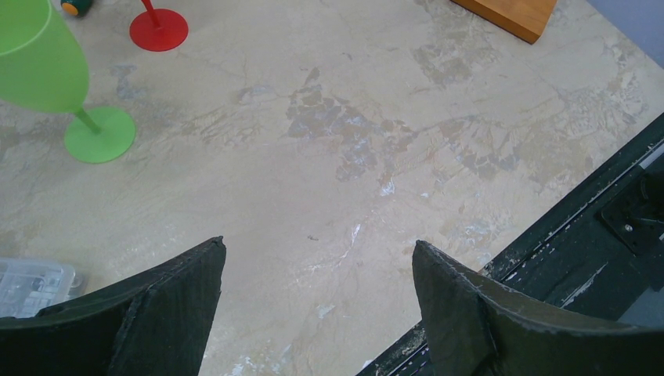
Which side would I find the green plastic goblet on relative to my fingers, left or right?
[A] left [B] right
[A] left
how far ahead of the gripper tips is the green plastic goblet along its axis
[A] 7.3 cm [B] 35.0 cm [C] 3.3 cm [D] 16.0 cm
[D] 16.0 cm
